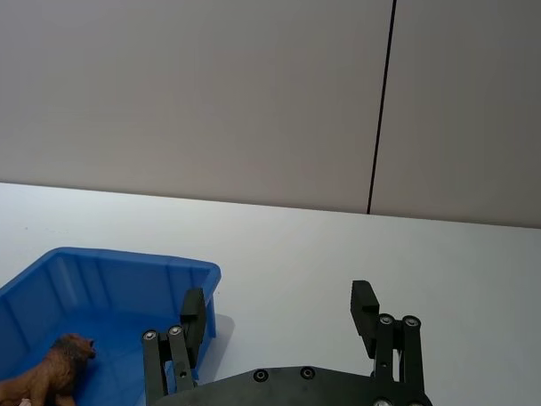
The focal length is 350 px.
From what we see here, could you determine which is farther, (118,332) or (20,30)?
(20,30)

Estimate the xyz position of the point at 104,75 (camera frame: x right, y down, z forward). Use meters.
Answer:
(-0.257, -0.198, 0.538)

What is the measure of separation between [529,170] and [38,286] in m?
0.600

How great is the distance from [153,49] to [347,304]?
1.433ft

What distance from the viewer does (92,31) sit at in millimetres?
511

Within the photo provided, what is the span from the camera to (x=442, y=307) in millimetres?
375

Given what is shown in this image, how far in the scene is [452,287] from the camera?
403 mm

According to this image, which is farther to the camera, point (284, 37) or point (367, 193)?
point (367, 193)

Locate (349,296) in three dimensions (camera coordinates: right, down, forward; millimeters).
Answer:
(88, 105, 389)

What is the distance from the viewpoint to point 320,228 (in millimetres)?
516

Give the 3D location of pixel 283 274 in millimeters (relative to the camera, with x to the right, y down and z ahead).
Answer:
(16, 87, 425)

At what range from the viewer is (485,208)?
0.513 meters

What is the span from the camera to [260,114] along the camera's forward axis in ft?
1.706

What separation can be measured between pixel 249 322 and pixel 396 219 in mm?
295

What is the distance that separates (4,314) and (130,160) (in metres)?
0.354

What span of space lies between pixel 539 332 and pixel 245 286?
11.92 inches

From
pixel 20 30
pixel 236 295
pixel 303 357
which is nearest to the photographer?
pixel 303 357

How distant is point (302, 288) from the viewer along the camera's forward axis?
403 millimetres

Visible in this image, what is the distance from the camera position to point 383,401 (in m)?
0.103

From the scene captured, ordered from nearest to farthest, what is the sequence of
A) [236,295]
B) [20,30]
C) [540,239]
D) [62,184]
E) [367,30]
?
[236,295]
[367,30]
[540,239]
[20,30]
[62,184]

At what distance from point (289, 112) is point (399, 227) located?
0.232m

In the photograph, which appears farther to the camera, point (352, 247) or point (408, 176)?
point (408, 176)

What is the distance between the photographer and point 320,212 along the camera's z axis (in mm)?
557
